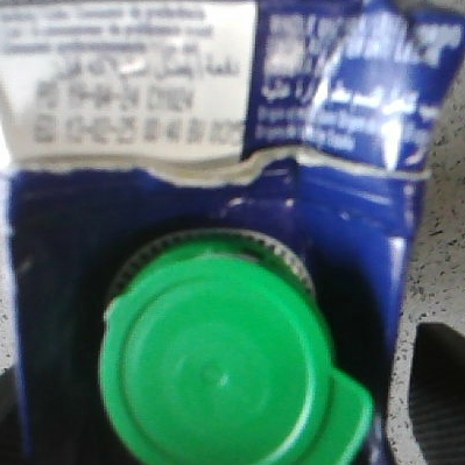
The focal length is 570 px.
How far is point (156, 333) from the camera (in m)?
0.076
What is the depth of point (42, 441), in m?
0.083
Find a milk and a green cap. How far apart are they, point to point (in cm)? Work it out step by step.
Milk: pixel (206, 235), depth ≈ 8.3 cm
Green cap: pixel (230, 393), depth ≈ 7.6 cm
Offset in the image plane ≈ 2.1 cm
Depth offset = 8.3 - 7.6 = 0.7 cm
Straight-line distance = sqrt(offset in the image plane^2 + depth offset^2) = sqrt(2.1^2 + 0.7^2) = 2.2 cm
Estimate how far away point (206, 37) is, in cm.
7.6
